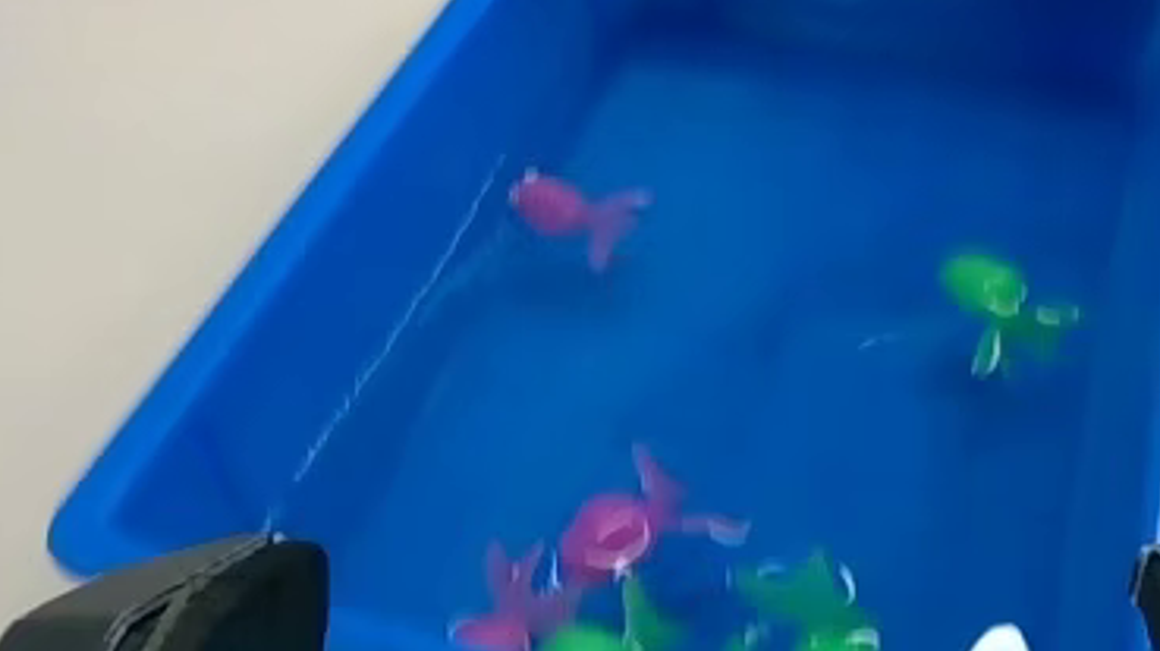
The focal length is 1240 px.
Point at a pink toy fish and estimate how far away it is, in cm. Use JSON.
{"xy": [551, 205], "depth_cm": 33.8}
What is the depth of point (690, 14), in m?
0.391
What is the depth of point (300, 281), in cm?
25.9
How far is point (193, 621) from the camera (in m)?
0.073
